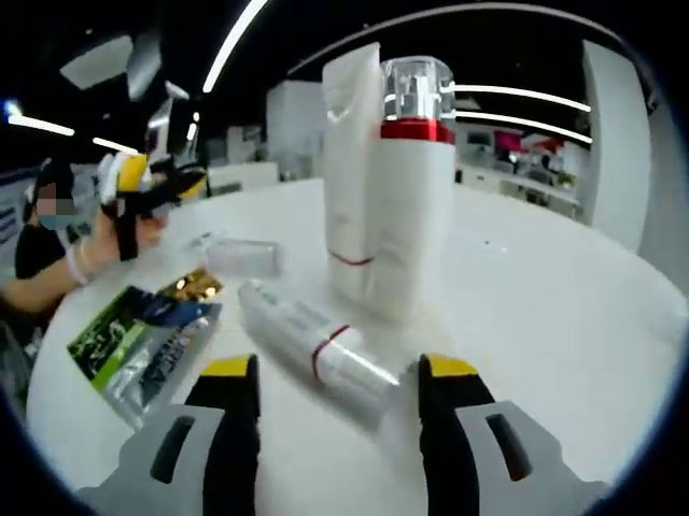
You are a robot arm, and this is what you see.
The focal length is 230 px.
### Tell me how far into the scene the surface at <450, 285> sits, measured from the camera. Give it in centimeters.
20.2

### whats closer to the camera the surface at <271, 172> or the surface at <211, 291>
surface at <211, 291>

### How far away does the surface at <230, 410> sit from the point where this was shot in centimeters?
6.1

